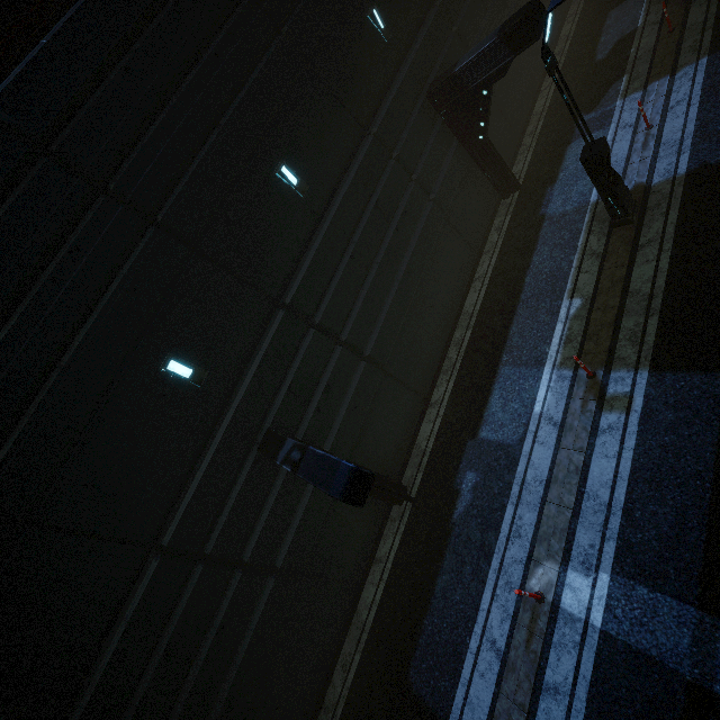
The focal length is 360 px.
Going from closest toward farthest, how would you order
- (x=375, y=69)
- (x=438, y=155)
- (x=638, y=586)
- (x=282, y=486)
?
(x=638, y=586)
(x=282, y=486)
(x=375, y=69)
(x=438, y=155)

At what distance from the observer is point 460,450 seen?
33.7 ft

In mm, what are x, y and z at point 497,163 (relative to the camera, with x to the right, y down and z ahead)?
(5027, -7161, 13133)

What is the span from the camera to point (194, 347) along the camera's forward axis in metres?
7.95

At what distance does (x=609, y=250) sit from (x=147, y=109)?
11487 mm

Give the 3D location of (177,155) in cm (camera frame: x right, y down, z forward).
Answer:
(-383, -428, 754)

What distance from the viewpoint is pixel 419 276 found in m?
11.6

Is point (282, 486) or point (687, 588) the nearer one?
point (687, 588)

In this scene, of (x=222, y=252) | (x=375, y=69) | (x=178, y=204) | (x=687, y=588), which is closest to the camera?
(x=687, y=588)

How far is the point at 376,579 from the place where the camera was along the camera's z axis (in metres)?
10.3

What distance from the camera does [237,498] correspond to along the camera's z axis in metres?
8.32

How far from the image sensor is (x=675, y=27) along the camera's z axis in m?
11.8

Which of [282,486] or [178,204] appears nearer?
[178,204]

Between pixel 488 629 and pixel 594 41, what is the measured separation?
21239 millimetres

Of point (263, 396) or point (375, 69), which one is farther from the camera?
point (375, 69)

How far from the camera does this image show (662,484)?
671 centimetres

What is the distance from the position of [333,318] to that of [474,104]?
27.3ft

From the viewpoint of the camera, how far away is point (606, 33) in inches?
566

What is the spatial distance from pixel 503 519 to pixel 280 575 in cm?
566

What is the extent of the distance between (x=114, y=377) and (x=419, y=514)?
835cm

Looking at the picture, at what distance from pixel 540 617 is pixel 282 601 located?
19.3ft

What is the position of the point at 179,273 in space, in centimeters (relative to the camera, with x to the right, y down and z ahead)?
(-390, -186, 777)

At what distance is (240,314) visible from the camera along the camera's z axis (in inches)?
336
